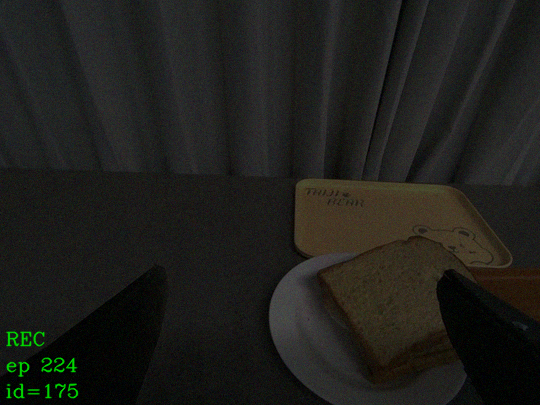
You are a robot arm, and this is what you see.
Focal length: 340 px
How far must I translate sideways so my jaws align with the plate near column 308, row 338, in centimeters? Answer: right by 3.3 centimetres
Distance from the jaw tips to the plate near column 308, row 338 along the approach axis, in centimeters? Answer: ~16.2 centimetres
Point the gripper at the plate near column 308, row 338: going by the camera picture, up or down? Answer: down
